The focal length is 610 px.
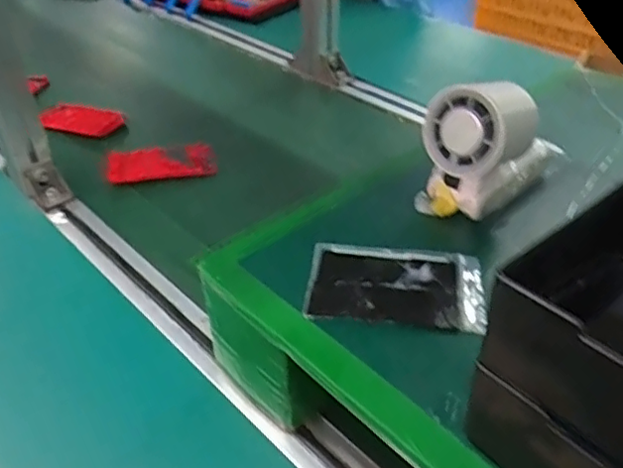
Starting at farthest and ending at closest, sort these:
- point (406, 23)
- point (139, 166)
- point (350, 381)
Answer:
1. point (406, 23)
2. point (139, 166)
3. point (350, 381)

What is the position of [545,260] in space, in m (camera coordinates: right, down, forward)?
(0.102, 0.012, 0.267)

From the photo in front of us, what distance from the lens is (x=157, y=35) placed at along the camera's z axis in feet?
3.622

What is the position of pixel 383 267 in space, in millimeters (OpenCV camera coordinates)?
(48, 22, 409)

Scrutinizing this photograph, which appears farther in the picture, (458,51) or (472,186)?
(458,51)

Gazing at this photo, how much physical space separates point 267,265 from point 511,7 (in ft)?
5.080

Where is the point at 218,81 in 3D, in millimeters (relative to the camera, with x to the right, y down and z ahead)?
(-164, -269, 1077)

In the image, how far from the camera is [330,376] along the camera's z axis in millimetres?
331

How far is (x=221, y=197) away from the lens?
70.0 cm

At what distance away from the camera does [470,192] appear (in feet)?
1.440

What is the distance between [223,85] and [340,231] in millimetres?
701

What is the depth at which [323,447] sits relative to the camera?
0.433m

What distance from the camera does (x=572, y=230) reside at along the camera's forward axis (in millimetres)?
274

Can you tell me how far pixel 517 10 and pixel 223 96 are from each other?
1012 millimetres

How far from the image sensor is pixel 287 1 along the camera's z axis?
3.711 ft

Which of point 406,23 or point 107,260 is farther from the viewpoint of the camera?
point 406,23

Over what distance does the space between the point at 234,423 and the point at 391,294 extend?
0.572 m

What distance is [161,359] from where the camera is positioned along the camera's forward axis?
0.842m

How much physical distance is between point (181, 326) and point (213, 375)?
0.188 ft

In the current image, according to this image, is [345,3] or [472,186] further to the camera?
[345,3]

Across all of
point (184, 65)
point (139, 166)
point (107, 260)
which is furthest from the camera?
point (184, 65)

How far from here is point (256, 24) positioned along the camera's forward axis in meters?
1.133

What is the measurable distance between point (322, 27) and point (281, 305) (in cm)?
58.4
